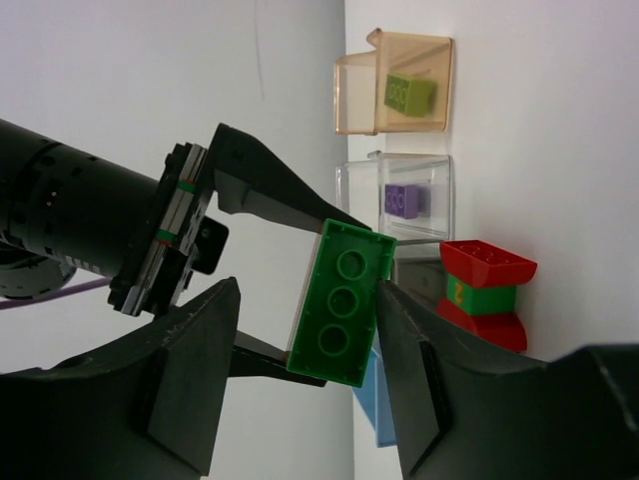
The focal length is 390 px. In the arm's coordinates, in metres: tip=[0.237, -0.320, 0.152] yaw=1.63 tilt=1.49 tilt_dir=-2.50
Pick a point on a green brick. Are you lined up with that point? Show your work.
Green brick: pixel (331, 339)
Spot straight below the gripper: (631, 285)
Error right in the image ~ -0.014 m
Error up in the image ~ -0.021 m
Image right, in the arm's axes = (cos(yaw), sin(yaw)) = (cos(1.63), sin(1.63)) = (-0.059, 0.998)
Image up, in the arm's axes = (-sin(yaw), cos(yaw)) = (-0.998, -0.059)
Move = error right * image right + error up * image up = -0.014 * (-0.059, 0.998) + (-0.021) * (-0.998, -0.059) = (0.022, -0.013) m
Goal = tip + move = (0.237, -0.320) + (0.022, -0.013) = (0.259, -0.333) m
Distance to move = sqrt(0.022**2 + (-0.013)**2) = 0.026 m
Lined up (within 0.02 m)? 0.026 >= 0.02, so no
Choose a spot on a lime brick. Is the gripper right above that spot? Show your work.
Lime brick: pixel (409, 95)
Spot straight below the gripper: (631, 285)
Error right in the image ~ -0.136 m
Error up in the image ~ 0.153 m
Image right, in the arm's axes = (cos(yaw), sin(yaw)) = (cos(1.63), sin(1.63)) = (-0.059, 0.998)
Image up, in the arm's axes = (-sin(yaw), cos(yaw)) = (-0.998, -0.059)
Move = error right * image right + error up * image up = -0.136 * (-0.059, 0.998) + 0.153 * (-0.998, -0.059) = (-0.145, -0.145) m
Goal = tip + move = (0.237, -0.320) + (-0.145, -0.145) = (0.092, -0.465) m
Distance to move = sqrt((-0.145)**2 + (-0.145)**2) = 0.205 m
Lined up (within 0.02 m)? 0.205 >= 0.02, so no
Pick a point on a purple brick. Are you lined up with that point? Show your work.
Purple brick: pixel (402, 197)
Spot straight below the gripper: (631, 285)
Error right in the image ~ -0.201 m
Error up in the image ~ 0.084 m
Image right, in the arm's axes = (cos(yaw), sin(yaw)) = (cos(1.63), sin(1.63)) = (-0.059, 0.998)
Image up, in the arm's axes = (-sin(yaw), cos(yaw)) = (-0.998, -0.059)
Move = error right * image right + error up * image up = -0.201 * (-0.059, 0.998) + 0.084 * (-0.998, -0.059) = (-0.072, -0.206) m
Goal = tip + move = (0.237, -0.320) + (-0.072, -0.206) = (0.165, -0.526) m
Distance to move = sqrt((-0.072)**2 + (-0.206)**2) = 0.218 m
Lined up (within 0.02 m)? 0.218 >= 0.02, so no
